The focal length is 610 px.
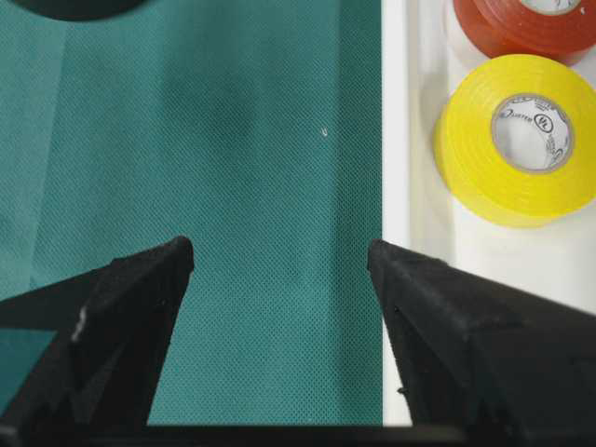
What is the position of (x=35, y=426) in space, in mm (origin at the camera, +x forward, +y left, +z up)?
(78, 33, -25)

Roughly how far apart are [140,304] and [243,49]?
18.6 centimetres

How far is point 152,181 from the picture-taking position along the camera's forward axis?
257 millimetres

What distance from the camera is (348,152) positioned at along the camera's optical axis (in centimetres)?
26.7

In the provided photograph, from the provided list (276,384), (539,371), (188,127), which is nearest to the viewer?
(539,371)

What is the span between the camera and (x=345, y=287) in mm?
253

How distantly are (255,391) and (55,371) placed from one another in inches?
6.62

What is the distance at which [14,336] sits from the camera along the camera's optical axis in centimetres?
8.5

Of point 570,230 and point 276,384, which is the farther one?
point 570,230

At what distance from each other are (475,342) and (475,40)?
22.4cm

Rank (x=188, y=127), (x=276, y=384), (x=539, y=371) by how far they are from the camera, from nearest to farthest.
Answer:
(x=539, y=371)
(x=276, y=384)
(x=188, y=127)

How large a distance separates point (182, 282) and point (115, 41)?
16.6cm

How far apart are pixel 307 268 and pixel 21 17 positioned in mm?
169

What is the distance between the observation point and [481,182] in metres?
0.246

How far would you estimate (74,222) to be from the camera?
0.250 meters

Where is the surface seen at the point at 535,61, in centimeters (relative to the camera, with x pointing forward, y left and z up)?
(26.0, -10.4, 7.3)

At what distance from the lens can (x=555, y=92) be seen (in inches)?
10.15

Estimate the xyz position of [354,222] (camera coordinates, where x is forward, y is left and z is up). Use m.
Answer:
(0.260, -0.026, 0.004)

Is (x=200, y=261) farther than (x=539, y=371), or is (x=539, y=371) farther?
(x=200, y=261)

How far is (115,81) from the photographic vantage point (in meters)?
0.265

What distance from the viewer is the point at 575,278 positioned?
26.1 centimetres

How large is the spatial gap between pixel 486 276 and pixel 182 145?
142mm

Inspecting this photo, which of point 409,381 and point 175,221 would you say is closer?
point 409,381
